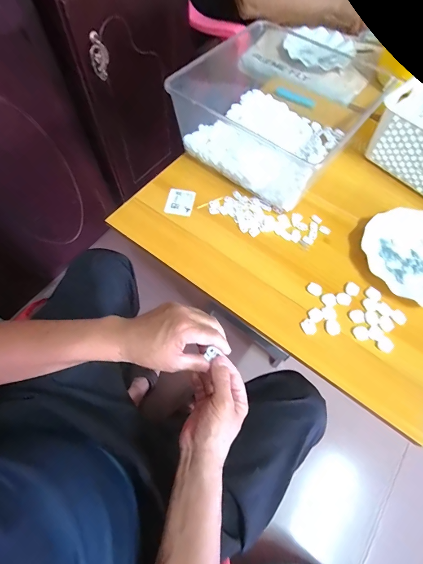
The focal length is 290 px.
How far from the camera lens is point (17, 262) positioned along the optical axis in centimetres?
96.6

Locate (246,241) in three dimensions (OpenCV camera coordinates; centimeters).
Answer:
(6.3, -7.2, 52.5)

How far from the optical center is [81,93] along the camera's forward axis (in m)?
0.702

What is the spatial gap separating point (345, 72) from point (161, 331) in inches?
32.07

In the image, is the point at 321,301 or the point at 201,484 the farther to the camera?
the point at 321,301

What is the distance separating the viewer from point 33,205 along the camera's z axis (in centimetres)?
89.0

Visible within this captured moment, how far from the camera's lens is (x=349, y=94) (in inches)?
28.68

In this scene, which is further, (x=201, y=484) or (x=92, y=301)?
(x=92, y=301)

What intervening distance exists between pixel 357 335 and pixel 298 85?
0.665 metres

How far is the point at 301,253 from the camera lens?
0.516 metres

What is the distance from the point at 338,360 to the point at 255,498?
0.726ft

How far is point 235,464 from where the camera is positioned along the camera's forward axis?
411mm

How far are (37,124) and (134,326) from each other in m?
0.633

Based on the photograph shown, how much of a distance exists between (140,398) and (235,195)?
57.3 cm

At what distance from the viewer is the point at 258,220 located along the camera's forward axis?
0.542 m

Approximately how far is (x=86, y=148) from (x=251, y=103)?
1.581 ft

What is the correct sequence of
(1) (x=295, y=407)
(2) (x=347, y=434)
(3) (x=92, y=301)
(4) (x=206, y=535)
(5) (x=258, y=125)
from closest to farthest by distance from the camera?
(4) (x=206, y=535) → (1) (x=295, y=407) → (3) (x=92, y=301) → (5) (x=258, y=125) → (2) (x=347, y=434)

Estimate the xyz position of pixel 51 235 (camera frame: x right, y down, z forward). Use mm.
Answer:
(-538, -155, 980)

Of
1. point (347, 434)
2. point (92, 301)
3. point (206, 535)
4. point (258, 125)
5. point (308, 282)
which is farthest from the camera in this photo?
point (347, 434)

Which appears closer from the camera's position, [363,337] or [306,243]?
[363,337]

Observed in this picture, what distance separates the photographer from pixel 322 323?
1.494ft

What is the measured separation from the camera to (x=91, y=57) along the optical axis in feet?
2.077

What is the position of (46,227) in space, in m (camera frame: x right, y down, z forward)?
(-0.540, -0.179, 0.958)
